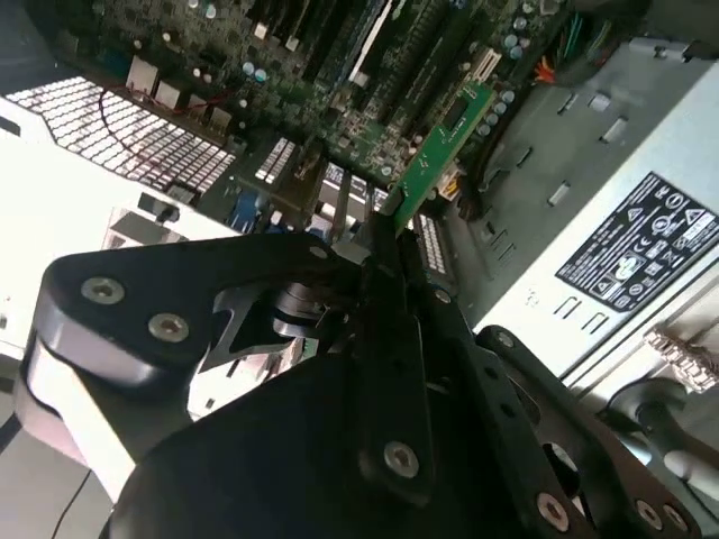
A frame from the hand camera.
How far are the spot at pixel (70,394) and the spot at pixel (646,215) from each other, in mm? 231
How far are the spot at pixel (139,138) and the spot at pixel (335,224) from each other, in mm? 126
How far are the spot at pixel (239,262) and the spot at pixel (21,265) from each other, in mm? 457
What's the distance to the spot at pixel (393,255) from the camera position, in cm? 14.5
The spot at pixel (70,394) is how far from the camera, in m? 0.072
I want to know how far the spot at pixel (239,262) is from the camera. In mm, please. 99
